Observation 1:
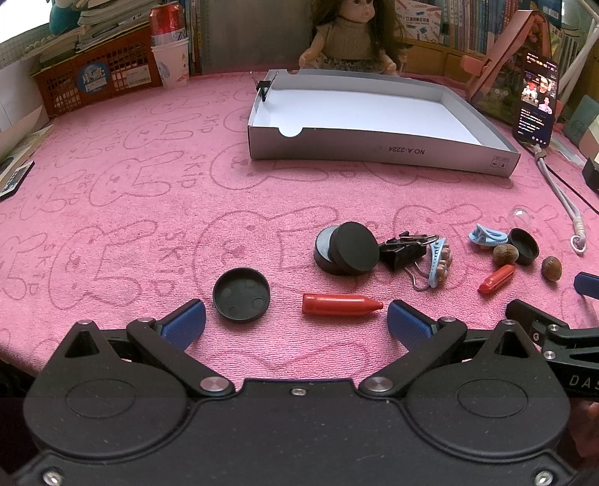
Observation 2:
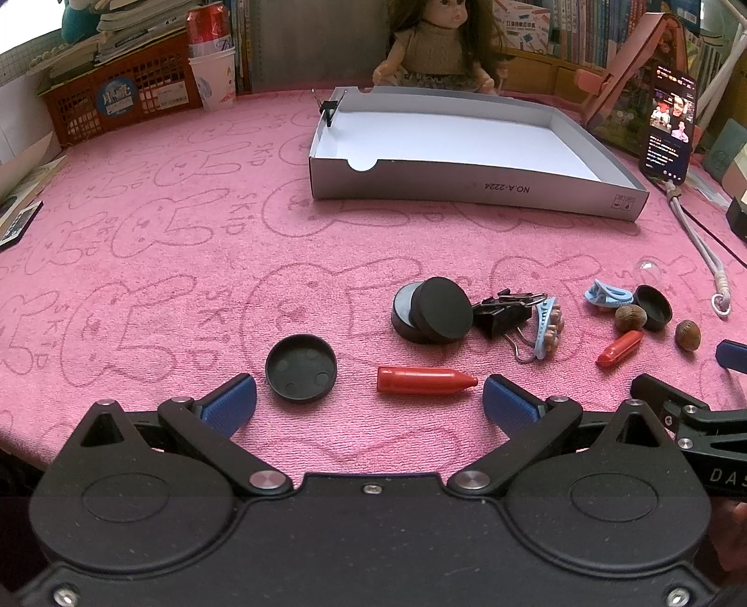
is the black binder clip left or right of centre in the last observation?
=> right
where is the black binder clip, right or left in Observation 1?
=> right
